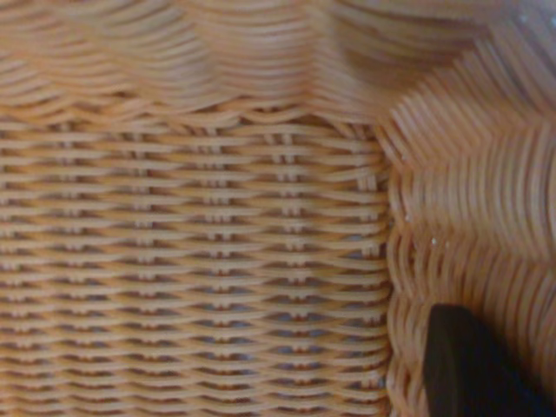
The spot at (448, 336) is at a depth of 0.107 m.
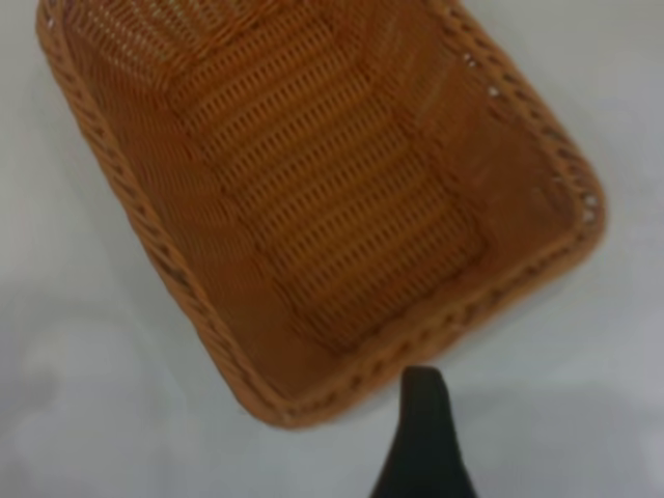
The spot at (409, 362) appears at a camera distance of 0.276 m.
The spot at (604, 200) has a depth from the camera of 0.290 m.
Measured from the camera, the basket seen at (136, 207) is 0.320 m away.
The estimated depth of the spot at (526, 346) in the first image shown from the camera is 0.100 m.
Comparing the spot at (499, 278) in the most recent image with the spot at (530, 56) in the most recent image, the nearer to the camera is the spot at (499, 278) in the most recent image.
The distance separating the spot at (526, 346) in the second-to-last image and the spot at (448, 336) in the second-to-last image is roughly 0.014 m.
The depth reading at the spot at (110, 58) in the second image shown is 0.381 m.
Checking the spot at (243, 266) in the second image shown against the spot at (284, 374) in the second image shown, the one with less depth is the spot at (284, 374) in the second image shown.
